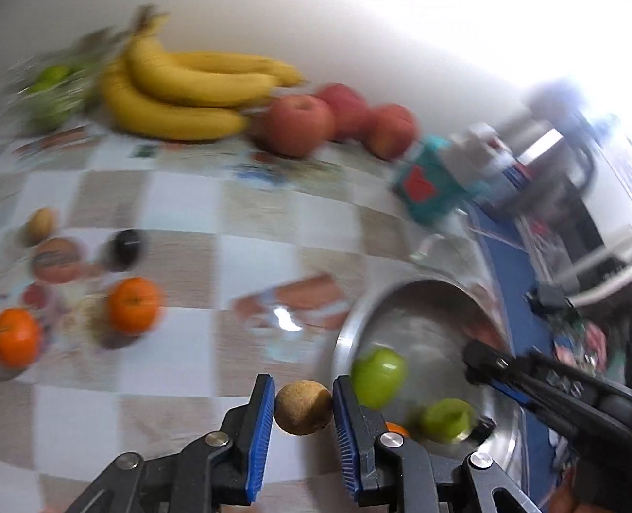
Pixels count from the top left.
How far apart are the point at (326, 268) and the small round brown fruit @ (302, 407) in real space, point to point?
A. 8.4 cm B. 4.4 cm C. 15.9 cm D. 30.3 cm
C. 15.9 cm

Find the distance between the point at (333, 228) and the camera.
A. 19.8 cm B. 28.4 cm C. 40.6 cm
B. 28.4 cm

Does the steel bowl @ (346, 332) appear deeper in the image than the small round brown fruit @ (302, 407)?
A. Yes B. No
A. Yes

Which of the checked desk @ (179, 215) and the point at (437, 287) is at the front, depth-wise?
A. the checked desk @ (179, 215) B. the point at (437, 287)
A. the checked desk @ (179, 215)

So how far is the steel bowl @ (346, 332) from the checked desk @ (179, 215)?
A. 37.4 cm B. 10.4 cm C. 15.9 cm D. 24.4 cm
C. 15.9 cm

Between the point at (326, 268) and the point at (428, 244), which is nearer the lens?
A. the point at (326, 268) B. the point at (428, 244)
A. the point at (326, 268)

In this photo, does the point at (279, 58) lie less than 80 cm from the point the shot was taken from?
A. Yes B. No
A. Yes

How far off is the point at (197, 391) from whoever took this picture?
A. 29.5 cm B. 51.8 cm C. 16.8 cm
C. 16.8 cm

